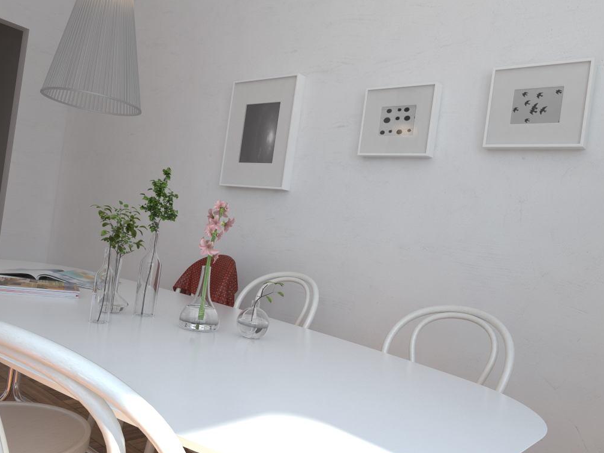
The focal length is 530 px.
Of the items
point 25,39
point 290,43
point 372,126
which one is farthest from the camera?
point 25,39

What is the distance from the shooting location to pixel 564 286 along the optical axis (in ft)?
5.39

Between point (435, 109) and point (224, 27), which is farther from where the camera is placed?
point (224, 27)

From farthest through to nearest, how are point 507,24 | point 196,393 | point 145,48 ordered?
point 145,48 > point 507,24 > point 196,393

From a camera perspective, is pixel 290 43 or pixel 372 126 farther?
pixel 290 43

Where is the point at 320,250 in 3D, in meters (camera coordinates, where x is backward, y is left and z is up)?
(-2.26, -0.08, -0.10)

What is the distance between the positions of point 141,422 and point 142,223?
8.99ft

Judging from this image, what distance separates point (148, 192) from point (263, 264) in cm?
104

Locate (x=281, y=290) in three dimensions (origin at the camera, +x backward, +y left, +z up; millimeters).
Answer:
(-2379, 90, -287)

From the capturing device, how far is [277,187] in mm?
2395

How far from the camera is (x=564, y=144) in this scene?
5.40 ft

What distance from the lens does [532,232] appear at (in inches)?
67.7

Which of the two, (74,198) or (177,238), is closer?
(177,238)

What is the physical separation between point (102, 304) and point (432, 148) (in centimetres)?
127

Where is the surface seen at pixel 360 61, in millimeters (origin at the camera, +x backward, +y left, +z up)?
(-2238, -245, 691)

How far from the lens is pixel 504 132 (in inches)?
69.8

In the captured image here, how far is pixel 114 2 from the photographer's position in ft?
5.68

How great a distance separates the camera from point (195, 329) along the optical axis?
4.44ft

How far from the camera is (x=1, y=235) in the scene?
3609 mm

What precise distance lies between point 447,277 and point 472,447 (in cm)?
114

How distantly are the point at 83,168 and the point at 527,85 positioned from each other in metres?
2.93

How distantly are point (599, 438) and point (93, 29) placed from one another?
1.89 m

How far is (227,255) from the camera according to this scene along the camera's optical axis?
2381mm
